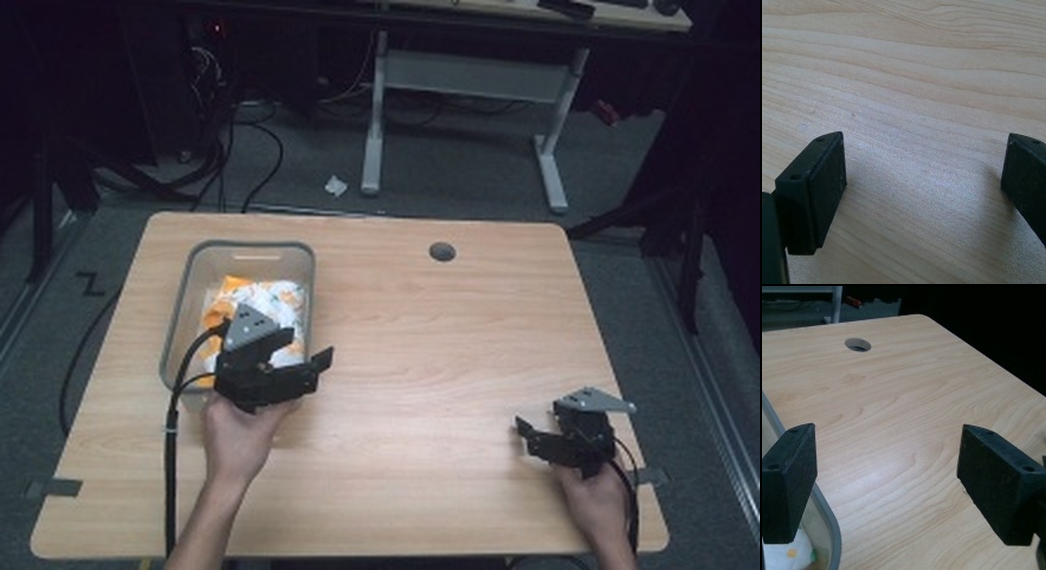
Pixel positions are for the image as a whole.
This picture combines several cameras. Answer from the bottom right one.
Distance of pixel <776, 315> relative to pixel <766, 376>, in centimeters? Answer in a sentence. Answer: That's roughly 164 centimeters.
Who's closer to the camera, pixel <797, 326> or pixel <875, 461>? Answer in a sentence. Answer: Pixel <875, 461> is closest.
Find the depth of pixel <1028, 502>. Answer in centimeters. Tell me briefly. Answer: Close to 8 centimeters.
How far into the scene is pixel <834, 492>, counting from the camera, in centimeters? Answer in a sentence. Answer: The depth is 26 centimeters.
What's the depth to pixel <766, 376>, in centimeters? Answer in a sentence. Answer: It's roughly 34 centimeters from the lens.
